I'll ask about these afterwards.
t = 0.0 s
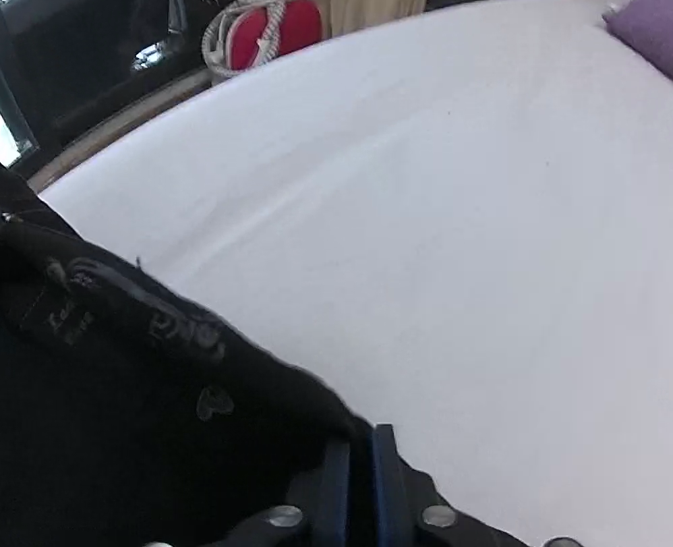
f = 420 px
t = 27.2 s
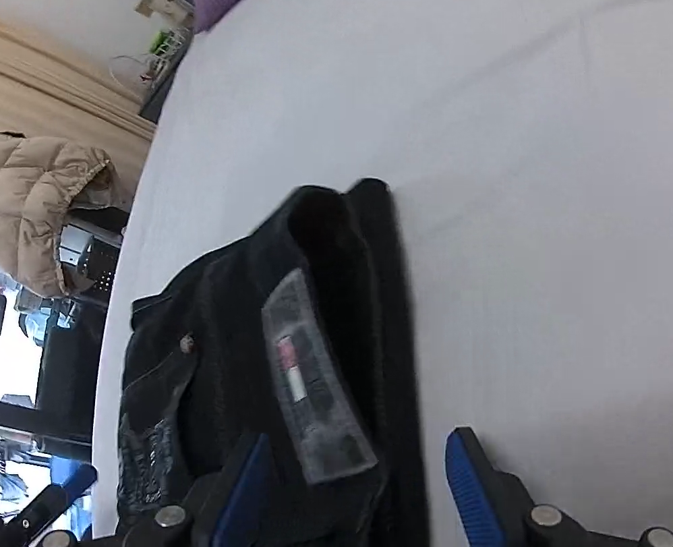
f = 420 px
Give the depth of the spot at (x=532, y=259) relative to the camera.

About 160 millimeters.

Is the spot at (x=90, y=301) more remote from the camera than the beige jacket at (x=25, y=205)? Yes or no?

yes

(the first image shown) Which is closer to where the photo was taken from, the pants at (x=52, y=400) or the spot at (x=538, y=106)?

The pants at (x=52, y=400) is the nearer one.

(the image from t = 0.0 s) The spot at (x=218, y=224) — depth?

Approximately 212 millimeters.

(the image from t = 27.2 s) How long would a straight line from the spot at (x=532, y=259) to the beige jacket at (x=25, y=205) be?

Close to 1488 millimeters.

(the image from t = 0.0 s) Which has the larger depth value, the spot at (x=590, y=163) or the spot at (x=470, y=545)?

The farther one is the spot at (x=590, y=163).

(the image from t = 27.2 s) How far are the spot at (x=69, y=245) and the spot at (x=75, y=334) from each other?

Around 430 millimeters.

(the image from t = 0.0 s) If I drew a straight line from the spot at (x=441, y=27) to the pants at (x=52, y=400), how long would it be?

~459 millimeters

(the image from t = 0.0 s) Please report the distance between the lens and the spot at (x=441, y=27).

379 millimeters or so.

